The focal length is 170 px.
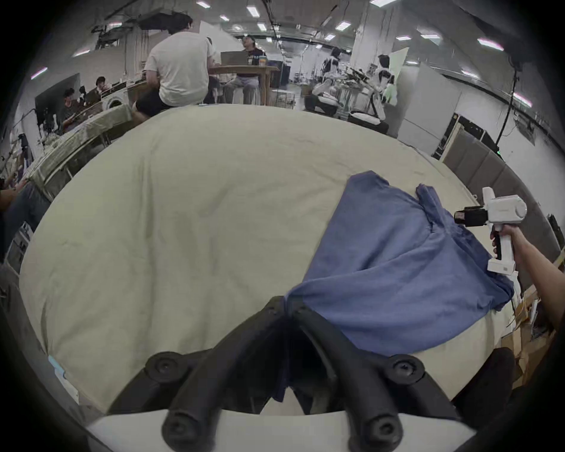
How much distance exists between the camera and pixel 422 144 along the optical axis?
7.317ft

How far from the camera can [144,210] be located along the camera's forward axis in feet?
0.72

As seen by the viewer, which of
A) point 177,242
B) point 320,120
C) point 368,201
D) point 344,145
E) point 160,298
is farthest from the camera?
point 320,120

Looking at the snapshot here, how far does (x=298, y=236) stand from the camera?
0.23 m

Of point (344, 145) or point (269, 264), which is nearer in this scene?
point (269, 264)

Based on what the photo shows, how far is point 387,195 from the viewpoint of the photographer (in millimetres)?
293

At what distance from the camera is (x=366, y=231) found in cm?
23.0

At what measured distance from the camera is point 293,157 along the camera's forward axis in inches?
15.13

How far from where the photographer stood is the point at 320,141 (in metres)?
0.49

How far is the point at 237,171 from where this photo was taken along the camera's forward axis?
315mm

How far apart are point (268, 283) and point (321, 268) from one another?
0.215 feet

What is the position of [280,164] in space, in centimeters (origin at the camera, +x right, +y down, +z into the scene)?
(-0.4, -13.5, 35.3)

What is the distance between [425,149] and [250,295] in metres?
3.82

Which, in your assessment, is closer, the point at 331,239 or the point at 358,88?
the point at 331,239

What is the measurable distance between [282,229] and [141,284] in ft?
0.66

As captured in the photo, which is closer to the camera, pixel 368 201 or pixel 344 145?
pixel 368 201

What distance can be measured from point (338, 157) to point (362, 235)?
0.949 feet

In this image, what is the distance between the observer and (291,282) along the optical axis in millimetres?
187

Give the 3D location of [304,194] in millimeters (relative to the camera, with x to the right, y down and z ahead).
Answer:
(38, -56, 294)

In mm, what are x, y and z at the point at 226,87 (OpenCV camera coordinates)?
(-793, -1938, 1765)

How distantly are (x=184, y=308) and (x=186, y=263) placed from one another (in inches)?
2.17

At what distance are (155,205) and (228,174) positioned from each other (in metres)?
0.14

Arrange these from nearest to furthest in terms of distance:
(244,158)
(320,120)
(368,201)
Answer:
(368,201), (244,158), (320,120)
